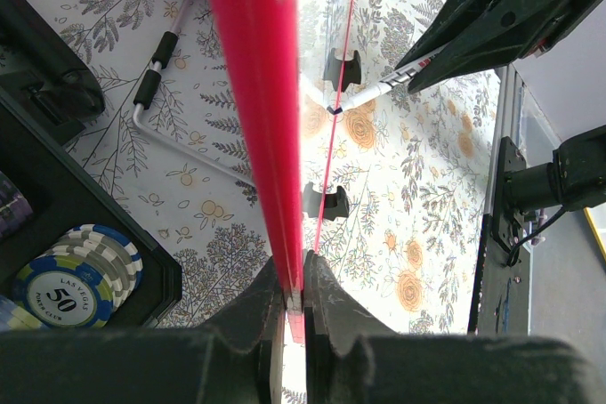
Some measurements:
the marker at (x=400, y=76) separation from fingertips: 18cm.
